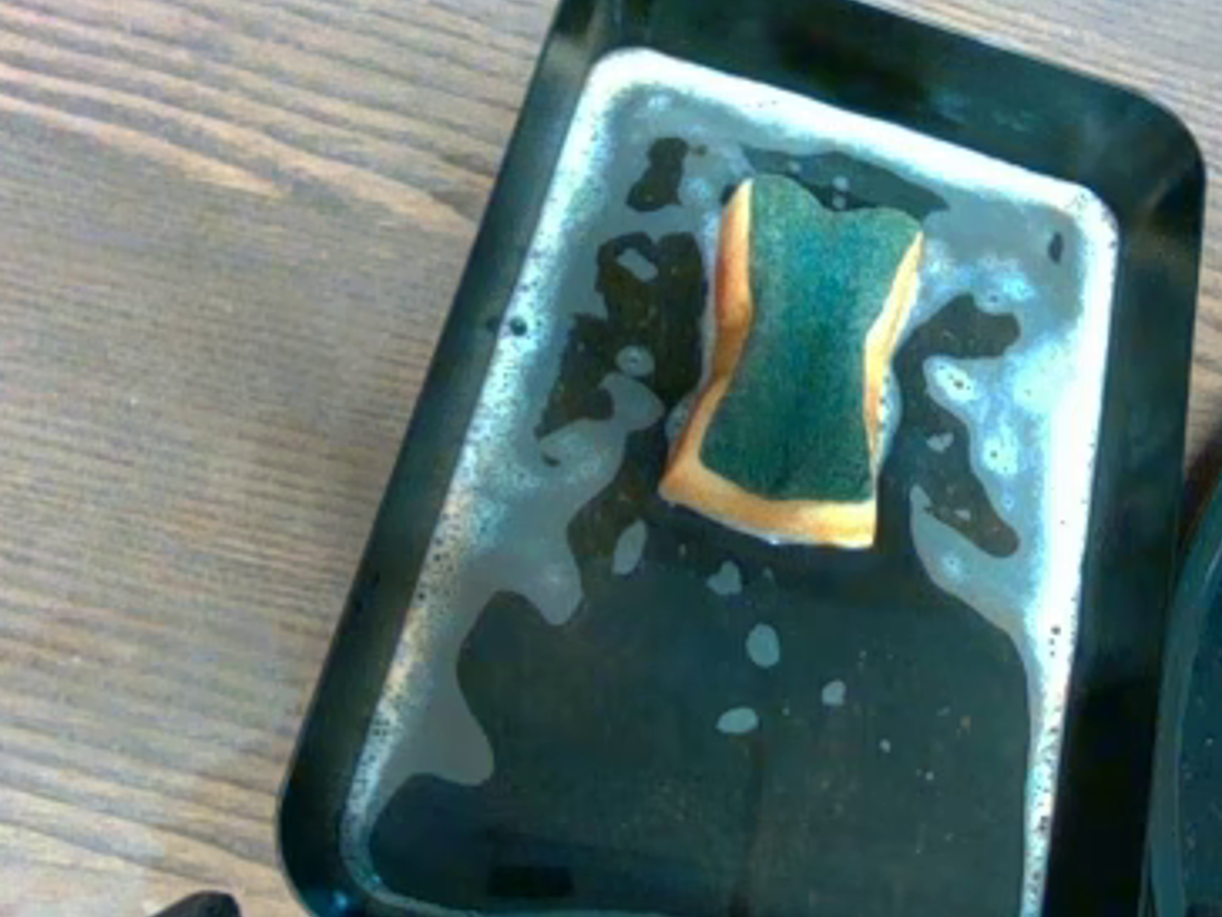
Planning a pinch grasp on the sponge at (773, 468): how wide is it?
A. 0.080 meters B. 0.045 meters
B. 0.045 meters
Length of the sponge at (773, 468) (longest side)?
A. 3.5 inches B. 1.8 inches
A. 3.5 inches
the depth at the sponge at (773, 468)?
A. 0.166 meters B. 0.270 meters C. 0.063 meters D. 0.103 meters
B. 0.270 meters
